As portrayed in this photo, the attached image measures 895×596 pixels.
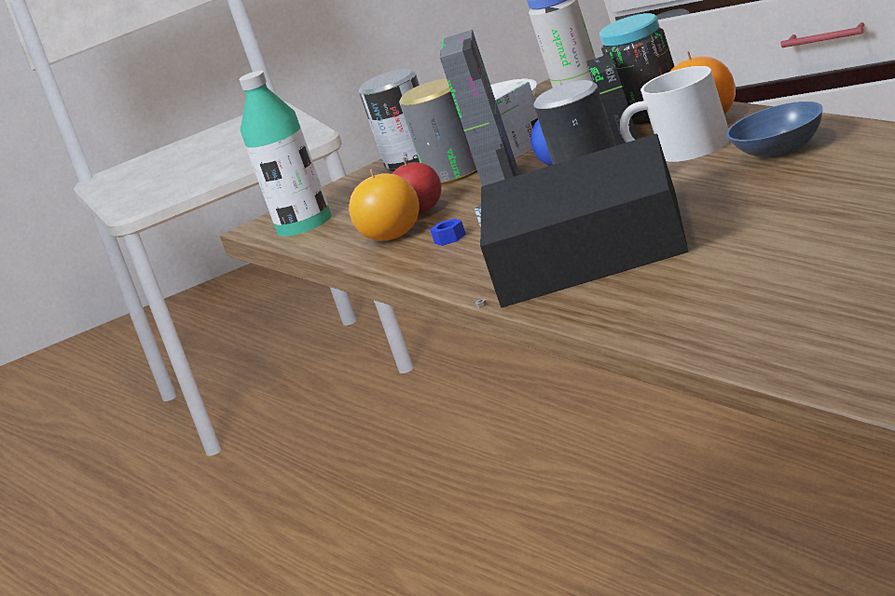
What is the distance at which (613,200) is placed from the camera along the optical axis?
2.622m

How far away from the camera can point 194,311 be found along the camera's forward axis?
5.488m

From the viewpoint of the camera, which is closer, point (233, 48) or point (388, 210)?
point (388, 210)

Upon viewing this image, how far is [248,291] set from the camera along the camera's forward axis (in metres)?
5.495

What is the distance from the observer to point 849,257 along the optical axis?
246.6 cm

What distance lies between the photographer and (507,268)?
2.631 meters

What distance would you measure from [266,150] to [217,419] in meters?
1.788

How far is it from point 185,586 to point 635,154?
164.4 centimetres

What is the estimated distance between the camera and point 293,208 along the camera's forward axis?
3112 millimetres

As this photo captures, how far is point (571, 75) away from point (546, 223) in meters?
0.657

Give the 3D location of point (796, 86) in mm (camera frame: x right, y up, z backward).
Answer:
(565, 343, -4231)

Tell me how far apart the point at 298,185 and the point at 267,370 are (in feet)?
6.270

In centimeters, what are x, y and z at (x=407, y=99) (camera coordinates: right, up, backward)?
(-4.7, 23.6, -310.1)

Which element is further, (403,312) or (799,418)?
(403,312)

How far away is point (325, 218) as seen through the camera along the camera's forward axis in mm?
3134

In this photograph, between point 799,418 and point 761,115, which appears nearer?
point 799,418

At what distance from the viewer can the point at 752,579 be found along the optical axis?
139.55 inches

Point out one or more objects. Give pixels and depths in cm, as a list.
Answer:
- box (580,221): 261.3 cm
